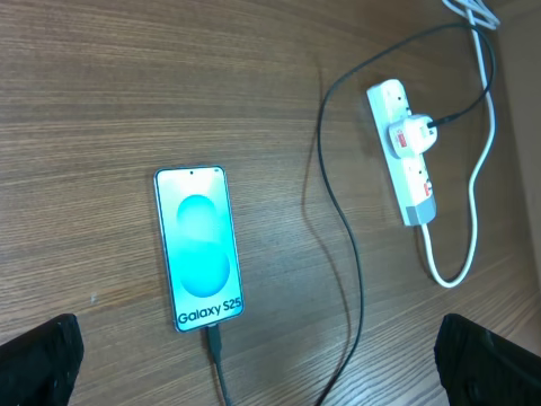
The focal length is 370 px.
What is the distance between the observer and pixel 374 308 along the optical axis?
473 mm

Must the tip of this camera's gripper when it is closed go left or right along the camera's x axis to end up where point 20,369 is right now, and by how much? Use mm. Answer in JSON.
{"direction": "left", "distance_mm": 46}

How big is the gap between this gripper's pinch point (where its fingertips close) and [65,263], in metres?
0.24

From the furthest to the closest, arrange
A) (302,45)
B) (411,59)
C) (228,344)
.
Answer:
(411,59)
(302,45)
(228,344)

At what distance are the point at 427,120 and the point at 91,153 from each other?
40.2 cm

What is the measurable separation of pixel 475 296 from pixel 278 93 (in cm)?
48.4

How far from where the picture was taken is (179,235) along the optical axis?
32.4 centimetres

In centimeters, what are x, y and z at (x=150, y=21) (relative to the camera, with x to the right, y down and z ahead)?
(-11.2, -16.9, 33.7)

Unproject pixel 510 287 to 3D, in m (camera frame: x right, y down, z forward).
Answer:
(0.454, 0.159, 0.697)

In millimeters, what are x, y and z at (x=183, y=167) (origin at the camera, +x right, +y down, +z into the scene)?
(-82, -33, 340)

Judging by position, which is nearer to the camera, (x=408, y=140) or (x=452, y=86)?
(x=408, y=140)

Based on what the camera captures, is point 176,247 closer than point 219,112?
Yes

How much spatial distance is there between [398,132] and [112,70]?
1.127 feet

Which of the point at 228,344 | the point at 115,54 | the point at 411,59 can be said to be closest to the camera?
the point at 115,54

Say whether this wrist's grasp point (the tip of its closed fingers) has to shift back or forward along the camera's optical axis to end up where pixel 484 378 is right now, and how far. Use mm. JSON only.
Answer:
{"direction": "back", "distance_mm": 17}

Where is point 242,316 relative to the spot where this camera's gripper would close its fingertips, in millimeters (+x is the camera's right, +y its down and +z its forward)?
(-24, 78, 265)

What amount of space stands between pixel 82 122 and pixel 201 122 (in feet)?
0.35

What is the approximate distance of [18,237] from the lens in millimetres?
261

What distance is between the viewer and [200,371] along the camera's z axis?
33.0 centimetres

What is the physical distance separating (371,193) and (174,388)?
1.084 feet

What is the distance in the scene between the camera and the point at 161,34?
1.122ft

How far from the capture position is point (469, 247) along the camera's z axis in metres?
0.62

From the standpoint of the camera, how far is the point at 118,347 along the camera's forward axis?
292 millimetres

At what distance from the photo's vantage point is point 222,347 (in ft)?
1.13

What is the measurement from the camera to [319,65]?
45.9 cm

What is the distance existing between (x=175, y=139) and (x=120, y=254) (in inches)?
4.53

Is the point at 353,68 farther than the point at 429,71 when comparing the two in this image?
No
